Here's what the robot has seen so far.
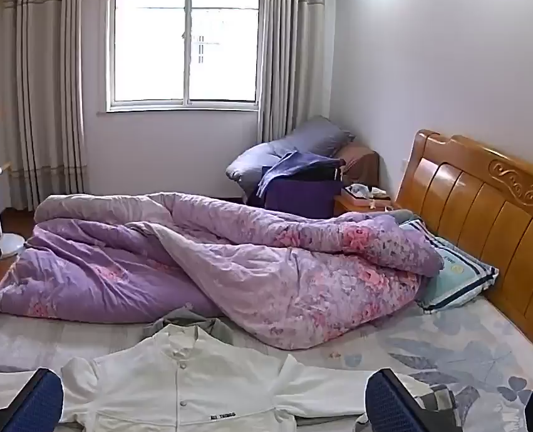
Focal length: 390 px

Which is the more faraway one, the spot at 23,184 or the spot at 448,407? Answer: The spot at 23,184 is farther.
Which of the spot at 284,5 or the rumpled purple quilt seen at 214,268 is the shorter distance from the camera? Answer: It looks like the rumpled purple quilt seen at 214,268 is nearer.
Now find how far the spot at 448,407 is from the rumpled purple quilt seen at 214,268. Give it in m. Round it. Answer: It comes to 0.9 m.
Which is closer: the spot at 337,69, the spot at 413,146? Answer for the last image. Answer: The spot at 413,146 is nearer.
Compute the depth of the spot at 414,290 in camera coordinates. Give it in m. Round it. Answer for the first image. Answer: 1.4 m or so.
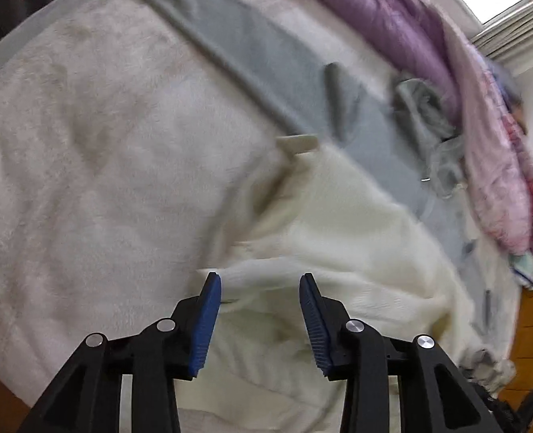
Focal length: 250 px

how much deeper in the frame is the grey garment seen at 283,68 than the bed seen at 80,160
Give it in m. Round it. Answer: Something like 0.1 m.
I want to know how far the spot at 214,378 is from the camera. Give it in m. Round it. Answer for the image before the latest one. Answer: I'd say 1.0 m.
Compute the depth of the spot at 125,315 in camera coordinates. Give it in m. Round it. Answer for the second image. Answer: Depth: 0.2 m.
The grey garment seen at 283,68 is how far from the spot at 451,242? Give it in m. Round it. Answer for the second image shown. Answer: I get 0.5 m.
